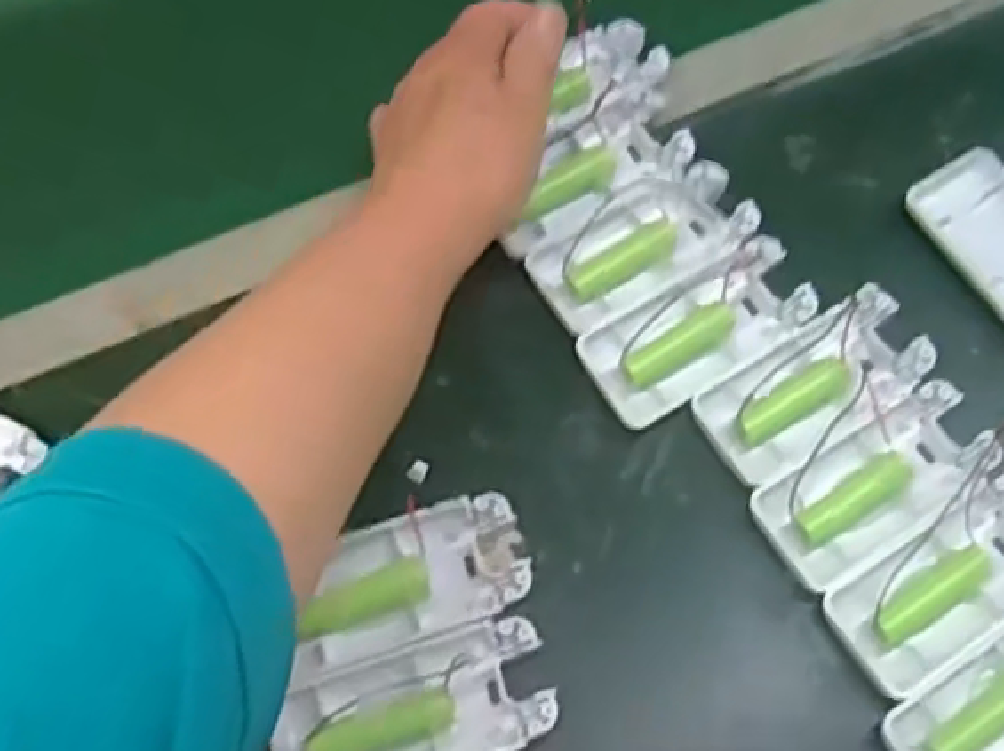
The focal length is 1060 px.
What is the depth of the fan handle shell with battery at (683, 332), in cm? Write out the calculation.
Endpoints: (609, 407), (809, 285)
Actual span: about 9.4 cm
Apparent span = sqrt((809 - 609)^2 + (407 - 285)^2) = 234 px
Distance from the camera = focal length * actual span / apparent span = 1060 * 9.4 / 234 = 42.6 cm
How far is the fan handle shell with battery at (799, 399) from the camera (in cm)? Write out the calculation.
Endpoints: (730, 470), (929, 339)
Actual span: about 9.5 cm
Apparent span = sqrt((929 - 730)^2 + (470 - 339)^2) = 238 px
Distance from the camera = focal length * actual span / apparent span = 1060 * 9.5 / 238 = 42.3 cm
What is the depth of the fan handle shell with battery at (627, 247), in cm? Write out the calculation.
Endpoints: (561, 323), (752, 202)
Actual span: about 9.6 cm
Apparent span = sqrt((752 - 561)^2 + (323 - 202)^2) = 226 px
Distance from the camera = focal length * actual span / apparent span = 1060 * 9.6 / 226 = 45.0 cm
